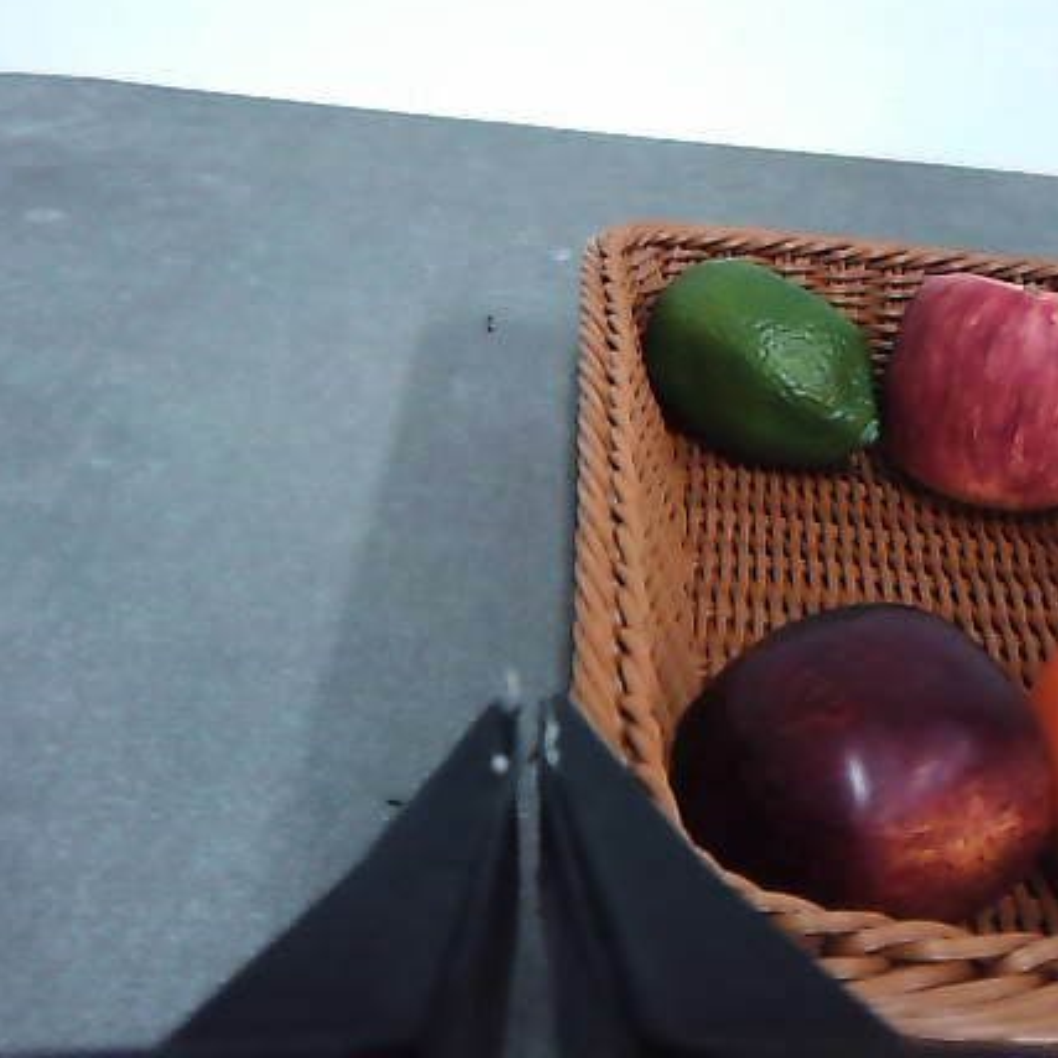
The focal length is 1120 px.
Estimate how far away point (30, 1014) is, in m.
0.210
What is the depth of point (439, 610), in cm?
31.6
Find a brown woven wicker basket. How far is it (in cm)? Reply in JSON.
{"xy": [702, 551], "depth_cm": 33.3}
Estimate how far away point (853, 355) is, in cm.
35.0
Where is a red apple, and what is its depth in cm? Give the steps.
Pixel: (1012, 377)
Edges: (990, 506), (1024, 288)
Apparent size = √((1024 − 990)² + (506 − 288)²) = 221 px
True size ≈ 6.5 cm
Depth = focal length × true size ÷ apparent size = 1120 × 6.5 ÷ 221 = 32.9 cm
